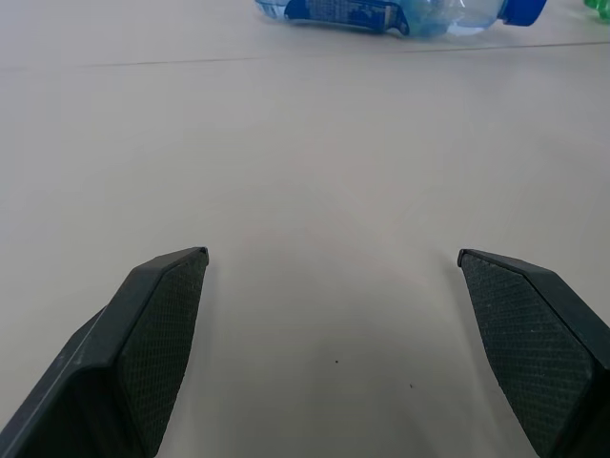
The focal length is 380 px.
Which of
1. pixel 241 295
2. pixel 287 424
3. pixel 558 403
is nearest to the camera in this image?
pixel 558 403

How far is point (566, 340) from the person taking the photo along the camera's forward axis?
6.2cm

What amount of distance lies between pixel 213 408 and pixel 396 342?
4.8 centimetres

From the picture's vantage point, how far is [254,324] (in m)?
0.100

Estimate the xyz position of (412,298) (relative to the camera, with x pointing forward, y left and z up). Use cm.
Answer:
(10.8, -3.1, -1.9)

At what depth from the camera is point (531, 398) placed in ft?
0.225

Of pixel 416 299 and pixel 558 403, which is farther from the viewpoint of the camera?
pixel 416 299

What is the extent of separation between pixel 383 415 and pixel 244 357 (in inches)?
1.40

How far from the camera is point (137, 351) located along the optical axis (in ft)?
0.203

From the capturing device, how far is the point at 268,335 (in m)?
0.098

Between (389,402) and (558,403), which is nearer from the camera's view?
(558,403)

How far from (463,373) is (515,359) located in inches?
0.84

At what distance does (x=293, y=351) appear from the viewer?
0.095 meters

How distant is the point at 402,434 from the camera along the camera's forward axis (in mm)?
83

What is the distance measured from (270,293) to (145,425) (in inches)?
1.94

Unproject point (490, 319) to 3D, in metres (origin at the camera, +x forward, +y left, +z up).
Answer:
(0.084, -0.042, -0.020)

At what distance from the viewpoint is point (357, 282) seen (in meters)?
0.111

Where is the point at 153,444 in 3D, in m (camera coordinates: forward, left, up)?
(0.067, 0.027, -0.038)

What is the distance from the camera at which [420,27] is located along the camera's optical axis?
28.4cm

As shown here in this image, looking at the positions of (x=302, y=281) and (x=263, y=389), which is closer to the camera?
(x=263, y=389)

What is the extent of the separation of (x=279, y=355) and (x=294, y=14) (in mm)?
279

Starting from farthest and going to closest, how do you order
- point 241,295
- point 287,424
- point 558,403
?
point 241,295 → point 287,424 → point 558,403

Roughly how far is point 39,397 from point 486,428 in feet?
0.289
